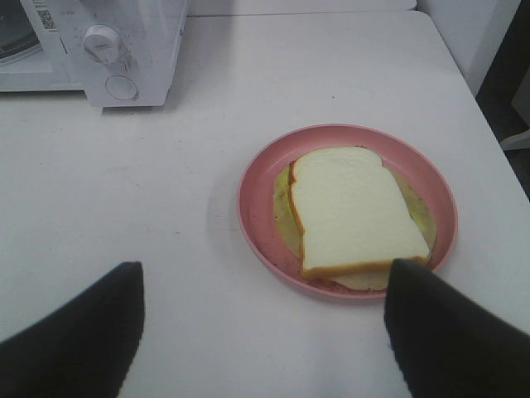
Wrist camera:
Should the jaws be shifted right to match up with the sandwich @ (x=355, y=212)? yes
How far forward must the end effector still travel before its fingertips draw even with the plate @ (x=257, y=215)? 28.4 cm ahead.
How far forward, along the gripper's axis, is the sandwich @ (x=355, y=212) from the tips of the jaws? Looks like 23.2 cm.
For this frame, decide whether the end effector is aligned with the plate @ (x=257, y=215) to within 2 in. no
